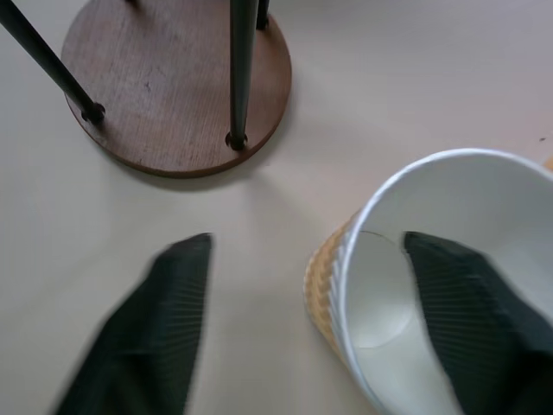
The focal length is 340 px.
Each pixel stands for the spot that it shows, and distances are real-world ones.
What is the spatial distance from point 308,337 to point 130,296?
10.6 cm

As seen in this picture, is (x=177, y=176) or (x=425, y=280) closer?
(x=425, y=280)

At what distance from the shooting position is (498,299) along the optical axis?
6.4cm

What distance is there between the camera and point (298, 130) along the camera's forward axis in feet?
0.59

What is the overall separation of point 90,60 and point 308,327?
6.53 inches

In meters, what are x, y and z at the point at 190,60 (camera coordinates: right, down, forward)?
(-0.042, -0.075, 0.173)

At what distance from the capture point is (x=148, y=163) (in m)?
0.16

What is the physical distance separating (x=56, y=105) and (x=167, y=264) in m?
0.14

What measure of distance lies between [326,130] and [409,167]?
3.64 inches

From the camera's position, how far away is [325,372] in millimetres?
152

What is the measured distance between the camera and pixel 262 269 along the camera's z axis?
0.528 ft

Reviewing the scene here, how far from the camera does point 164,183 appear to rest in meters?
0.17

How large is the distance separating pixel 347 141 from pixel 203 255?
117 millimetres

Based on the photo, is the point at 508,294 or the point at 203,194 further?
the point at 203,194

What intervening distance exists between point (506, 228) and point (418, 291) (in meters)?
0.04

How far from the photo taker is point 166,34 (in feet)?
0.57

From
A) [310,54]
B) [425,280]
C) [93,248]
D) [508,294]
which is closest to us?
[508,294]

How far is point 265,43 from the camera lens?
0.583ft

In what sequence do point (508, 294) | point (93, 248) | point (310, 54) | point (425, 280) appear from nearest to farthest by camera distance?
1. point (508, 294)
2. point (425, 280)
3. point (93, 248)
4. point (310, 54)

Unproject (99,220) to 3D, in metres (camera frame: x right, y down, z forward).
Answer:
(-0.079, 0.006, 0.157)

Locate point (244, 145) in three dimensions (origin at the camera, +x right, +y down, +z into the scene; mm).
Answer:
(-14, -30, 165)

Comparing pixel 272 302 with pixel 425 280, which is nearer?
pixel 425 280

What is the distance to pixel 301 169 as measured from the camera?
17.6cm
